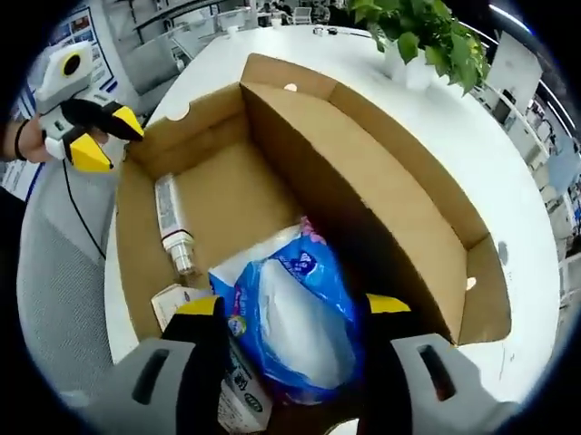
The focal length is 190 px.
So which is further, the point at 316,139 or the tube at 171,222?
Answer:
tube at 171,222
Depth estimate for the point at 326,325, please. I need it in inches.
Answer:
3.8
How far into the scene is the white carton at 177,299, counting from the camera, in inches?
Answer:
3.9
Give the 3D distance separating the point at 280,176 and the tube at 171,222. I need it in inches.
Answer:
5.0
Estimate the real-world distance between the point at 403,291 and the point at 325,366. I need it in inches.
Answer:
2.6
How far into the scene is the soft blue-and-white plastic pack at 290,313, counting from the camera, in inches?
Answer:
4.1
